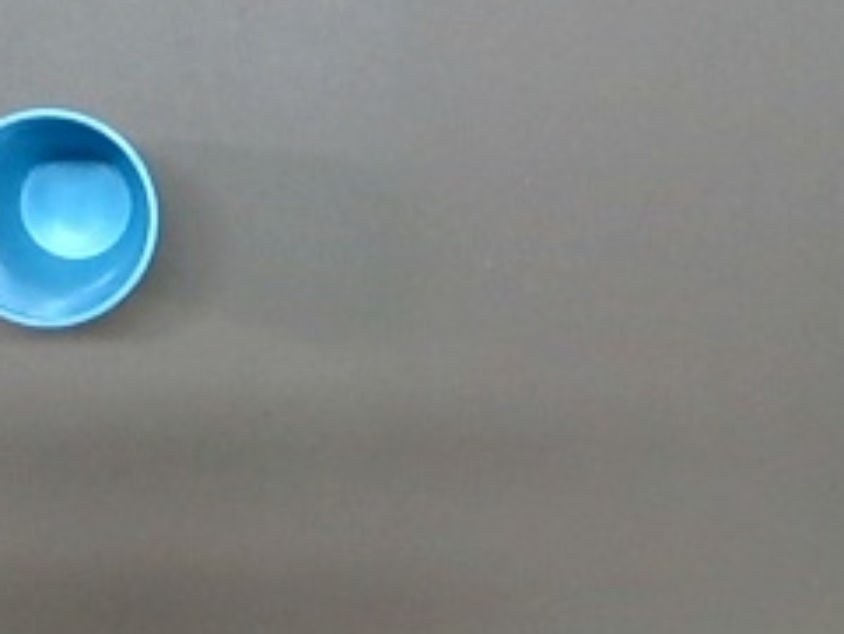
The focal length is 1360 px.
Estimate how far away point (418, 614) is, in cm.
63.4
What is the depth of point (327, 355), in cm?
61.3
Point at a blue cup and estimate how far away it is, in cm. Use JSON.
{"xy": [43, 197], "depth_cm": 59.2}
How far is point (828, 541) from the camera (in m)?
0.638
